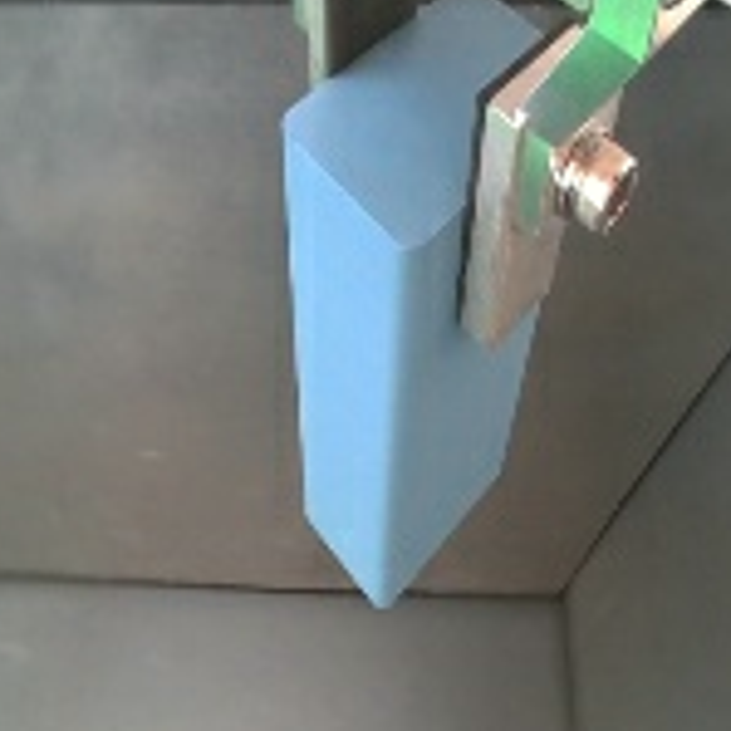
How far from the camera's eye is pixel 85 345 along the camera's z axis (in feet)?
1.21

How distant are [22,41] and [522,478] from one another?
0.27 m

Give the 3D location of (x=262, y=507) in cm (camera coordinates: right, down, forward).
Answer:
(-5.0, 5.2, 37.6)

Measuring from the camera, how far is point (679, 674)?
317 mm

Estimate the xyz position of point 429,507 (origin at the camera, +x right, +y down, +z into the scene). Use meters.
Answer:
(0.015, 0.026, 0.184)

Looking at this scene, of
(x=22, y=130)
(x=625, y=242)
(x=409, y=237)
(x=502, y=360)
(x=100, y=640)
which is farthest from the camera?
(x=100, y=640)

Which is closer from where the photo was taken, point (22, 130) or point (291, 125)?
point (291, 125)

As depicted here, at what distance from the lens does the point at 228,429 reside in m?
0.37

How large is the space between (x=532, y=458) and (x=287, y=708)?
0.480ft

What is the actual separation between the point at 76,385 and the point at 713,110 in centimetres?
30.0

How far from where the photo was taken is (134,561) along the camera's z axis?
38.6cm

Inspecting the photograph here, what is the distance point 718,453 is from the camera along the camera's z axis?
13.27 inches

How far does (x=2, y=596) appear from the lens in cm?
39.3

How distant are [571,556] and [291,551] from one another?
0.14 meters

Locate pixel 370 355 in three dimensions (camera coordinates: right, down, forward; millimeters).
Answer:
(1, -1, 143)

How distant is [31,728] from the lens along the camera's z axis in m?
0.36

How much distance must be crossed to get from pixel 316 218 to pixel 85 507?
286mm

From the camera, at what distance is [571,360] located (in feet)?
1.15

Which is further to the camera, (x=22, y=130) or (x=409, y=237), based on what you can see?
(x=22, y=130)

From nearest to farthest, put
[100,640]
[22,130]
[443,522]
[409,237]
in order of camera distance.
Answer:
[409,237], [443,522], [22,130], [100,640]

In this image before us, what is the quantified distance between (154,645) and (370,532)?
0.780 feet

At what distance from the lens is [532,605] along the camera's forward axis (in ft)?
1.25

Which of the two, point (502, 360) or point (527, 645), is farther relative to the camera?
point (527, 645)
